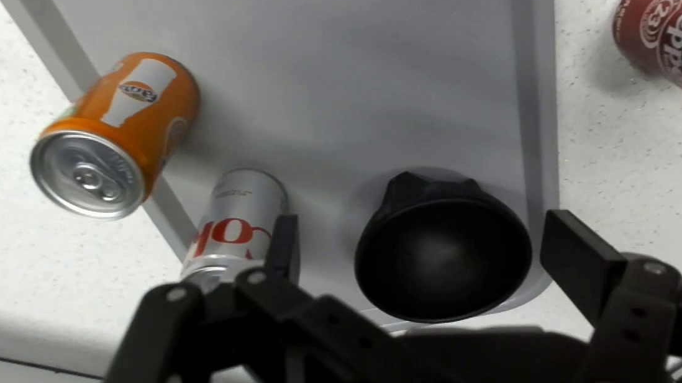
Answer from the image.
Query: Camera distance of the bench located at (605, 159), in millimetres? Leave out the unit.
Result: 344
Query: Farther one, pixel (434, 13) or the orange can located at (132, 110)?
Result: pixel (434, 13)
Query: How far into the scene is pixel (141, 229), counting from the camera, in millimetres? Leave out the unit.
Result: 382
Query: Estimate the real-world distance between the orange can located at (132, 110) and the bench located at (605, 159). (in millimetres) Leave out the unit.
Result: 327
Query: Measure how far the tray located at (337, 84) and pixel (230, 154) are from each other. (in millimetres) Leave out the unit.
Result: 97
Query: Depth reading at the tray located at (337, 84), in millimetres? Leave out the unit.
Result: 303
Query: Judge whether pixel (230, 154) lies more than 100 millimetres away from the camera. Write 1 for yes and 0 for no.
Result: 1
